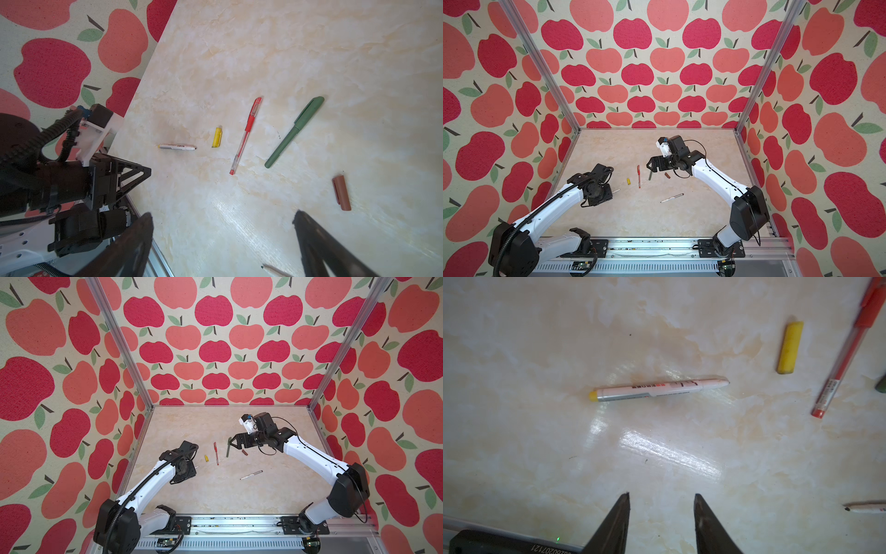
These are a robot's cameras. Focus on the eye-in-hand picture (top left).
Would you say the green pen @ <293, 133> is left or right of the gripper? right
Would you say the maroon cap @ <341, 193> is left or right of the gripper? right
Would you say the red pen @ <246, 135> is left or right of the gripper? right
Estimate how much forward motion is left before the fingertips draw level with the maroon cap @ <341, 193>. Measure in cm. 9.4 cm
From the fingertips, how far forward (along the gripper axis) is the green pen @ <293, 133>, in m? 0.170 m
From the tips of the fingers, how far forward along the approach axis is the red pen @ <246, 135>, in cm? 21.0 cm
